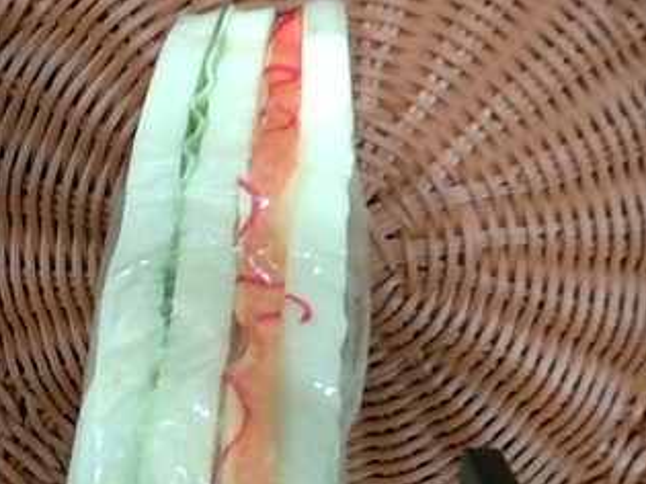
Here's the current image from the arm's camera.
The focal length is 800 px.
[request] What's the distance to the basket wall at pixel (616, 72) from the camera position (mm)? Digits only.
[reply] 222
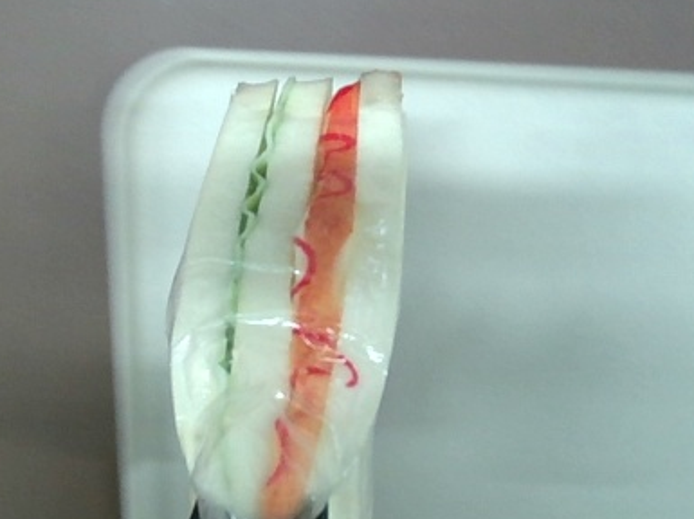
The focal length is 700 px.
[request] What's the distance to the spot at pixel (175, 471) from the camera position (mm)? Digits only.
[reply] 315
